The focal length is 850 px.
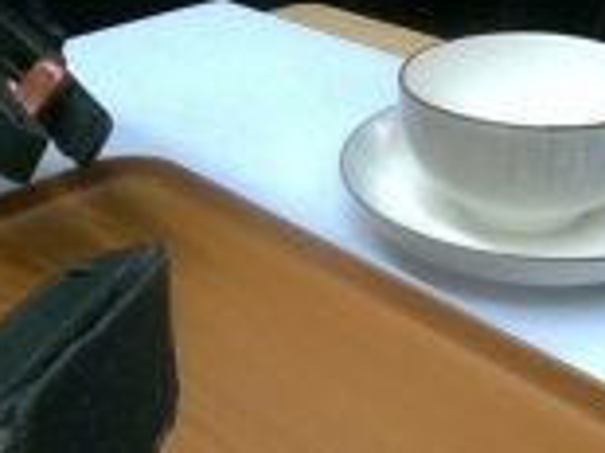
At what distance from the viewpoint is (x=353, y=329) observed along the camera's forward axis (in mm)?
327

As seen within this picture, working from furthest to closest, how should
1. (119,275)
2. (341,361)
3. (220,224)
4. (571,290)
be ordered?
(220,224), (571,290), (341,361), (119,275)

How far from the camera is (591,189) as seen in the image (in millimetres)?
329

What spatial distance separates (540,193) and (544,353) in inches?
2.88

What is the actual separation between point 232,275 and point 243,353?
0.176ft

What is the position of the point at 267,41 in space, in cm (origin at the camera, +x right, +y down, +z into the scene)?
(-2.4, -13.8, 64.8)

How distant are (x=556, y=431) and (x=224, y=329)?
132mm

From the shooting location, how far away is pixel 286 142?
488 millimetres

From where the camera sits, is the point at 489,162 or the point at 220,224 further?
the point at 220,224

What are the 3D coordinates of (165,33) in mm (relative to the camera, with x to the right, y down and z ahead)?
(-101, -147, 672)

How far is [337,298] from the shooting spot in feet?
1.13

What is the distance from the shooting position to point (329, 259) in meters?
0.36

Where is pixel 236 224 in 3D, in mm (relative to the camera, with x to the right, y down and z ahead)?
(-29, -1, 399)

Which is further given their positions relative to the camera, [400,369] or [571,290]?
[571,290]

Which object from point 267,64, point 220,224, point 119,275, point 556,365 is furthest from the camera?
point 267,64

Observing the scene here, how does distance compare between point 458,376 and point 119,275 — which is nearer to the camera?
point 119,275

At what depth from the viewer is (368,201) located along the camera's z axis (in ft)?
1.25

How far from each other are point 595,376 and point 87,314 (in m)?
0.26

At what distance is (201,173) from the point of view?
0.46 metres

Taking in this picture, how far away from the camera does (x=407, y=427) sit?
278mm

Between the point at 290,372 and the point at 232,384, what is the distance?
0.069ft

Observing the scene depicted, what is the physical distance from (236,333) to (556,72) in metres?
0.20

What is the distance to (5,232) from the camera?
40.7 centimetres
